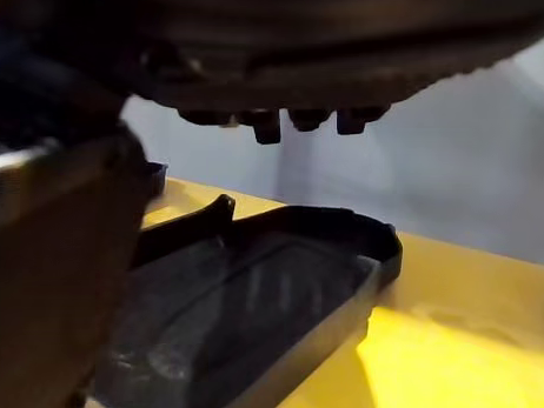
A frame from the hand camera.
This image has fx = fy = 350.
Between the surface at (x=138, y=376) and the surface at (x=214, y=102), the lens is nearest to the surface at (x=214, y=102).
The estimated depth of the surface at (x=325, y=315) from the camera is 19.9 centimeters.
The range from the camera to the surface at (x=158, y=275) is 22.8 centimeters.
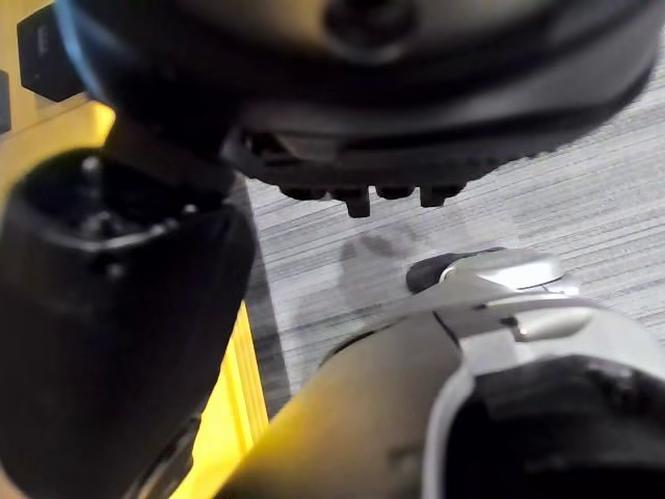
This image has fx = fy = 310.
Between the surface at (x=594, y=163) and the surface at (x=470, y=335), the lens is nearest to the surface at (x=470, y=335).
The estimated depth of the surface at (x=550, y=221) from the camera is 58.9 centimeters.
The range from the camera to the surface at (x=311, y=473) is 6.5 centimeters.
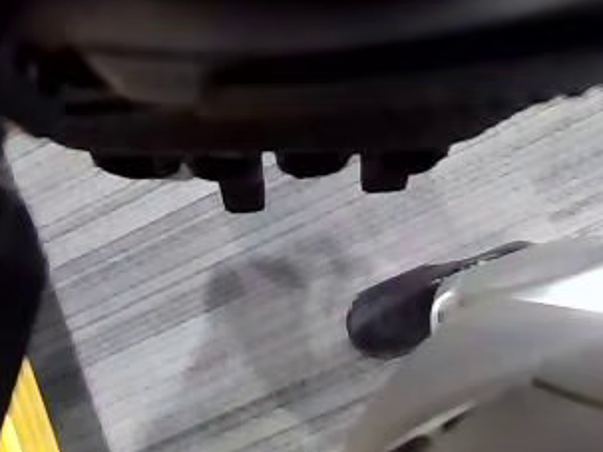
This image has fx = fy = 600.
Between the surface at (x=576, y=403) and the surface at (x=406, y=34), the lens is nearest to the surface at (x=406, y=34).
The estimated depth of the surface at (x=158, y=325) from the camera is 65.4 centimeters.
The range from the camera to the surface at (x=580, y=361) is 14.9 centimeters.
